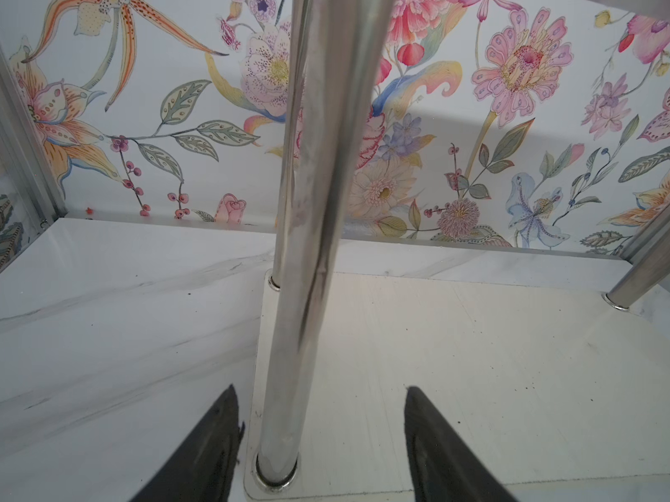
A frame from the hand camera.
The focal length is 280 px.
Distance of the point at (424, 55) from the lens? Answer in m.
Roughly 0.412 metres.
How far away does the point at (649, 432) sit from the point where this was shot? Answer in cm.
Roughly 26.8 centimetres.
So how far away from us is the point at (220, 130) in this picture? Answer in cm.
Roughly 42.1 centimetres.
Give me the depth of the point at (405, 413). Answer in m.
Roughly 0.095 metres.
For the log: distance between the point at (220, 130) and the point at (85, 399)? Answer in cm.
Roughly 34.9 centimetres.
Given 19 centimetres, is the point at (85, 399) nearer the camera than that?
No.
